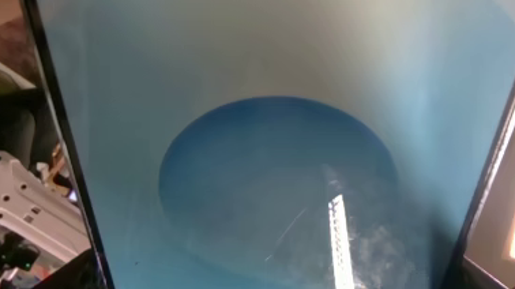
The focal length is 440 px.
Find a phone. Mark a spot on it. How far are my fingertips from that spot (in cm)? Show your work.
Where the fingertips would meet: pixel (270, 272), depth ~ 9.5 cm
Phone: pixel (290, 45), depth ~ 6.0 cm
Ahead = object depth - fingertip depth = 6.0 - 9.5 = -3.5 cm
Right of the fingertips ~ 0.3 cm
Down from the fingertips ~ -4.3 cm
Distance = sqrt(ahead**2 + right**2 + down**2) = sqrt((-3.5)**2 + 0.3**2 + (-4.3)**2) = 5.6 cm
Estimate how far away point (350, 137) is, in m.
0.067
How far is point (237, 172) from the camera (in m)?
0.071
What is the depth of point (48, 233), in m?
0.452
